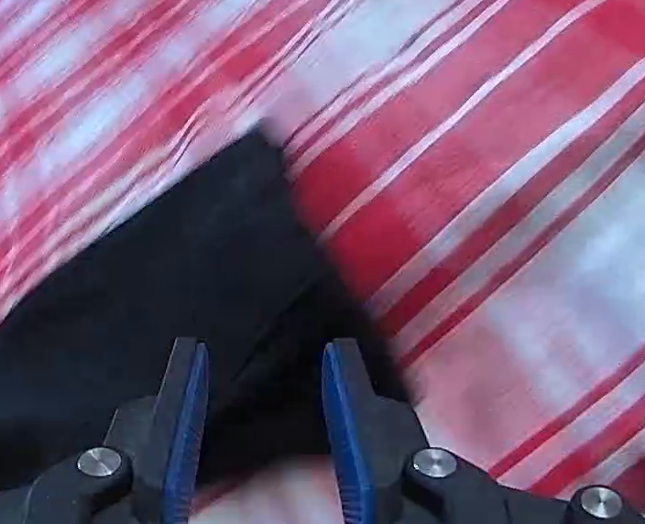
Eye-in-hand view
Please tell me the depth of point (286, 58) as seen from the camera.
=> roughly 11.6 inches
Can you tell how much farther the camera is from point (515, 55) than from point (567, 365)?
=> roughly 2.2 inches
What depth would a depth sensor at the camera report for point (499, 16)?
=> roughly 9.3 inches
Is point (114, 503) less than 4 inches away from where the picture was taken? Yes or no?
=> yes
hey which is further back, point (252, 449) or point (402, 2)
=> point (402, 2)
